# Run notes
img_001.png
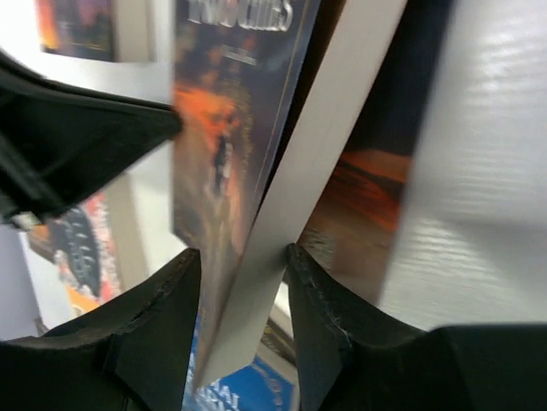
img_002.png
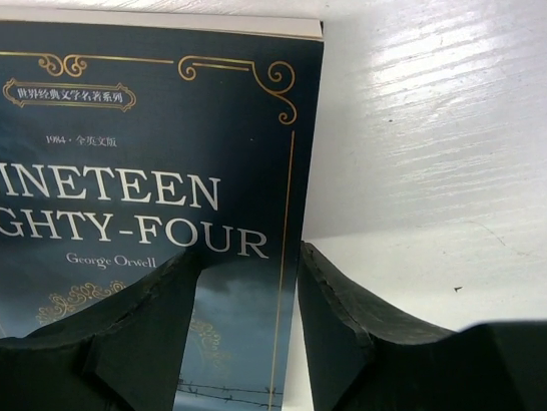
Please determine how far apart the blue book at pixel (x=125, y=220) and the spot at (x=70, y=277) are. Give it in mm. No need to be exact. about 41 mm
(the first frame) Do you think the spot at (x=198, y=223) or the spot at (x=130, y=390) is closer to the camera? the spot at (x=130, y=390)
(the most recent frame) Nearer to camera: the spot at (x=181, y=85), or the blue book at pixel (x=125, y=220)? the spot at (x=181, y=85)
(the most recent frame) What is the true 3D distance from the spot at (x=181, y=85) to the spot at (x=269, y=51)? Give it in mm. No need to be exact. about 23 mm
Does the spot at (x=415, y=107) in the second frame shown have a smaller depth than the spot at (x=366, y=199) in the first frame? yes
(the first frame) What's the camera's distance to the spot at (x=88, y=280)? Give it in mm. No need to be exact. about 394 mm
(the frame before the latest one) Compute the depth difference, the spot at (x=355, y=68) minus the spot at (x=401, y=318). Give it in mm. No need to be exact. about -49 mm
